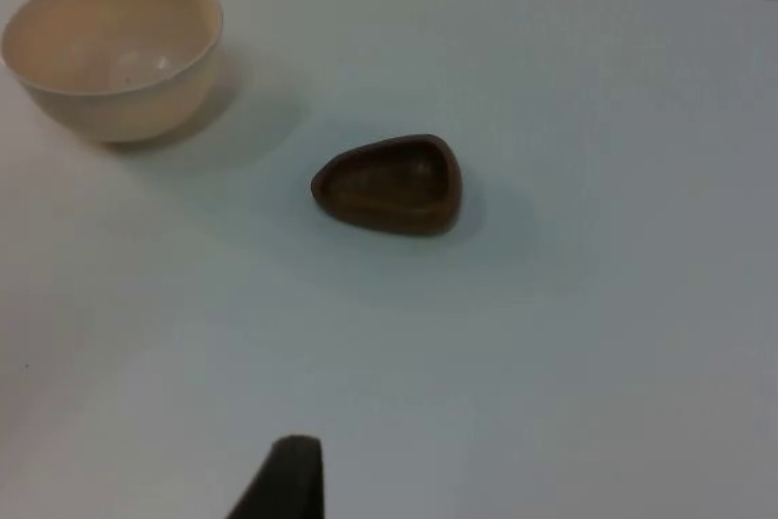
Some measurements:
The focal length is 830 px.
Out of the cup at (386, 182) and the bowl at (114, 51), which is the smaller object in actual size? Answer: the cup
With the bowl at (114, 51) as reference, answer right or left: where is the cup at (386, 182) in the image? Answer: right
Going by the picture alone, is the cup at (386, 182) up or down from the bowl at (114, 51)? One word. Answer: down
